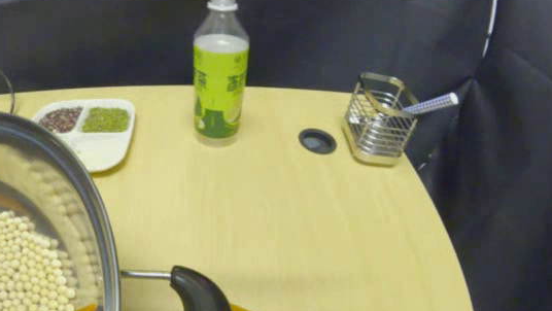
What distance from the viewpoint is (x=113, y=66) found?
57.0cm

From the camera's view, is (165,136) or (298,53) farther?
(298,53)

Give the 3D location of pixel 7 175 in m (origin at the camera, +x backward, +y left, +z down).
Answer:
(-0.157, 0.167, 0.012)

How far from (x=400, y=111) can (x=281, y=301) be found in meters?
0.30

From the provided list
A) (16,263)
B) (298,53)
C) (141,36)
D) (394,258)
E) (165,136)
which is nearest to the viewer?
(16,263)

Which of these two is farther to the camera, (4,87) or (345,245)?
(4,87)

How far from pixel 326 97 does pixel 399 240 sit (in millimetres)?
332

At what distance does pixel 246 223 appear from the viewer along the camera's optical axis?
350 millimetres

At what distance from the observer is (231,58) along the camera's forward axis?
353mm

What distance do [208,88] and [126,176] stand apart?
15.8cm

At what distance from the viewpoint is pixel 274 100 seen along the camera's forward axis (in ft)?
1.84

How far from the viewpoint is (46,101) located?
44.3cm

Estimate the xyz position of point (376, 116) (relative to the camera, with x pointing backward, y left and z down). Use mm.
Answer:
(-445, -144, -61)

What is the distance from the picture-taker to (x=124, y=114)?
1.424 feet

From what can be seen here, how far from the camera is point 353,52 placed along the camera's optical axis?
2.320 feet

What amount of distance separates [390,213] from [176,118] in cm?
33.6

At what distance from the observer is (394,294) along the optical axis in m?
0.32

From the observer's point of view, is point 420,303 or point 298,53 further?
point 298,53

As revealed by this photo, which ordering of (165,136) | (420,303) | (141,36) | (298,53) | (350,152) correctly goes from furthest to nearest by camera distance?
(298,53), (141,36), (350,152), (165,136), (420,303)

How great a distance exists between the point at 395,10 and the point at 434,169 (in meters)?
0.54

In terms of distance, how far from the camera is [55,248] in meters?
0.16

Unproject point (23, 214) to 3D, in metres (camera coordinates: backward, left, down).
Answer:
(-0.166, 0.164, 0.044)

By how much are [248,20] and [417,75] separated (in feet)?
1.54
